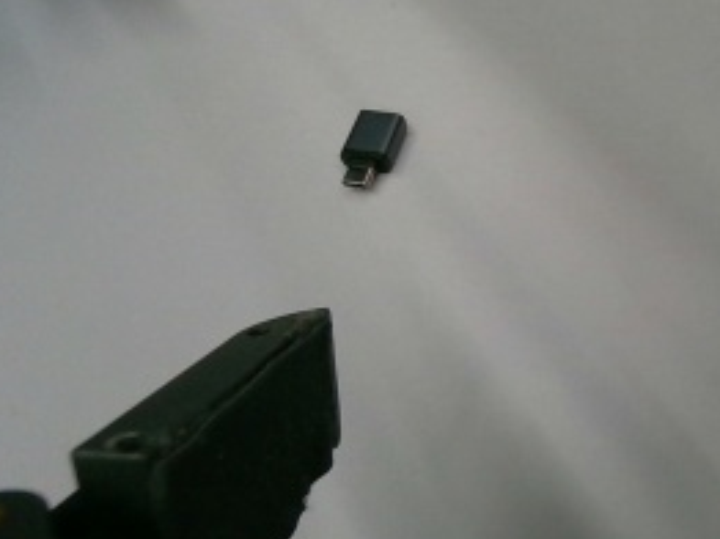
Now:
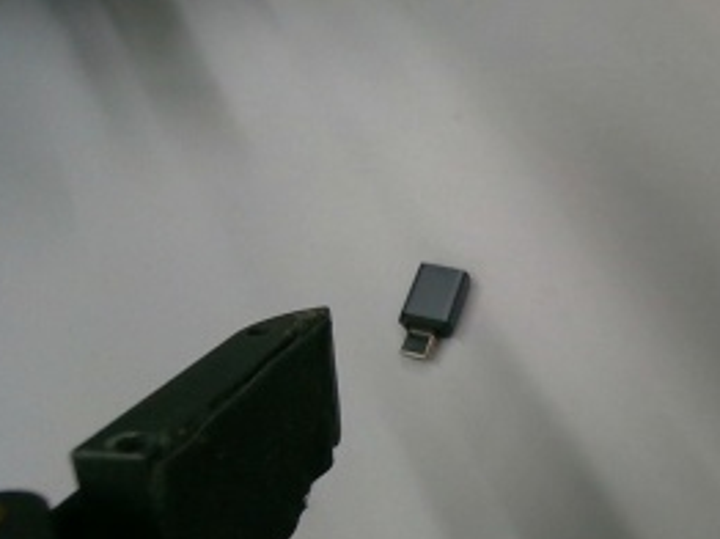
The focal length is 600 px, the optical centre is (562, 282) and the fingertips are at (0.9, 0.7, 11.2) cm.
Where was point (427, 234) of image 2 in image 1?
[367, 91]
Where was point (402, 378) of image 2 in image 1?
[344, 207]
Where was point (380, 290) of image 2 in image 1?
[322, 138]
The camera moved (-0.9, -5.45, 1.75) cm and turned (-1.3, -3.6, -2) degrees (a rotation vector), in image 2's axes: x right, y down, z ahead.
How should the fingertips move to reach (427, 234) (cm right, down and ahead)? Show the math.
Match in image 1: (367, 91)
Lens distortion: small
Without the rotation = (367, 91) rotated by (1.3, 3.6, 2) degrees = (413, 73)
Parallax in y = 73 - 234 = -161 px
Pixels from centre = 73 - 282 = -209 px
Depth = (focal length * move down - pixels from centre * move ahead) / parallax = (600 * (-5.45) - (-209) * 1.75) / (-161) = (-3270 - (-365.75)) / (-161) = -2904.25 / (-161) = 18.0 cm
Right of the camera = (x - centre x) * depth / focal length = (427 - 562) * 18.0 / 600 = -4.0 cm
Down from the camera = (y - centre y) * depth / focal length = (234 - 282) * 18.0 / 600 = -1.4 cm
Offset = (right, down, depth) - fingertips = (-4.0, -1.4, 18.0) - (0.9, 0.7, 11.2) = (-4.9, -2.1, 6.8) cm
If I closed now, would that point be between the fingertips? no
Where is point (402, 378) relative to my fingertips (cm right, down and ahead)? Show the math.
Match in image 1: (344, 207)
Lens distortion: small
Without the rotation = (344, 207) rotated by (1.3, 3.6, 2) degrees = (388, 188)
Parallax in y = 188 - 378 = -190 px
Pixels from centre = 188 - 282 = -94 px
Depth = (focal length * move down - pixels from centre * move ahead) / parallax = (600 * (-5.45) - (-94) * 1.75) / (-190) = (-3270 - (-164.5)) / (-190) = -3105.5 / (-190) = 16.3 cm
Right of the camera = (x - centre x) * depth / focal length = (402 - 562) * 16.3 / 600 = -4.3 cm
Down from the camera = (y - centre y) * depth / focal length = (378 - 282) * 16.3 / 600 = 2.6 cm
Offset = (right, down, depth) - fingertips = (-4.3, 2.6, 16.3) - (0.9, 0.7, 11.2) = (-5.2, 1.9, 5.1) cm
If I closed now, would that point be between the fingertips? no
